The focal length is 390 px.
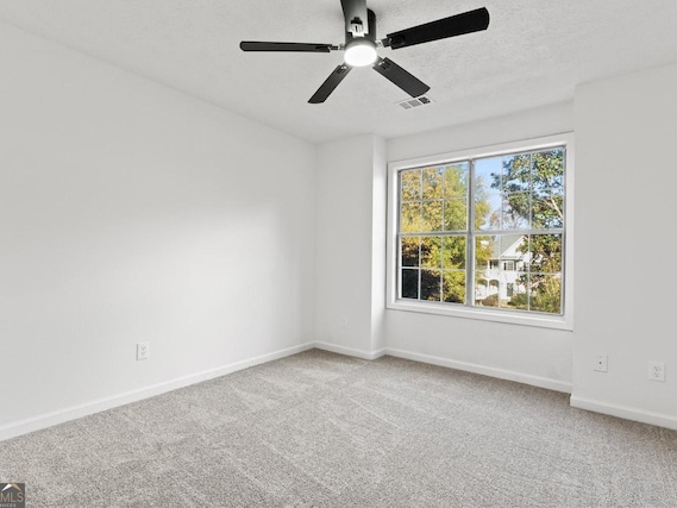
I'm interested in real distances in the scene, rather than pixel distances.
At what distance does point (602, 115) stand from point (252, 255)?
3.21 meters

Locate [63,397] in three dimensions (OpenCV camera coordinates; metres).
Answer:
(-1.84, 0.96, 2.56)

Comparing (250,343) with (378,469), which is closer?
(378,469)

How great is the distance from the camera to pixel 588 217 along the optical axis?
3013 millimetres

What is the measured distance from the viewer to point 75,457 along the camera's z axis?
7.05ft

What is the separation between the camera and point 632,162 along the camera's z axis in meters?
2.84

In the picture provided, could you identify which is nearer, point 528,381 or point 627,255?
point 627,255

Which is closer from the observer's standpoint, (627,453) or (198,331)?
(627,453)

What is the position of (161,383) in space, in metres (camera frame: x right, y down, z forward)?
(-1.45, 1.06, 3.13)

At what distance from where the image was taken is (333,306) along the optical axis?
14.9ft

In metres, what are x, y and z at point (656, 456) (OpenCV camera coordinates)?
(1.85, 1.18, 2.31)

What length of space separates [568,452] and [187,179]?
133 inches

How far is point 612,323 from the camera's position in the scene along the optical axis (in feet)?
9.56

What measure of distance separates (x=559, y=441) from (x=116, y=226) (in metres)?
3.35

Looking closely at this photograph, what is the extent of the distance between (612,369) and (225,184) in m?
3.52

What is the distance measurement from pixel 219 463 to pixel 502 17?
2.97 metres

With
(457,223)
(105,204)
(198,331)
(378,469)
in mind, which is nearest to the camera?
(378,469)

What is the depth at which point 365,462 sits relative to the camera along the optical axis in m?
2.19

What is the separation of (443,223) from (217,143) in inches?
96.3

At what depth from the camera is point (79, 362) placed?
2.63 metres

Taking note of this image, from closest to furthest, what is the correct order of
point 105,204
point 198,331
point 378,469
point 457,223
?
point 378,469 < point 105,204 < point 198,331 < point 457,223

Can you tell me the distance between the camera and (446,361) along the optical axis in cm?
400

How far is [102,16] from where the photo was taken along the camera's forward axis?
2231mm
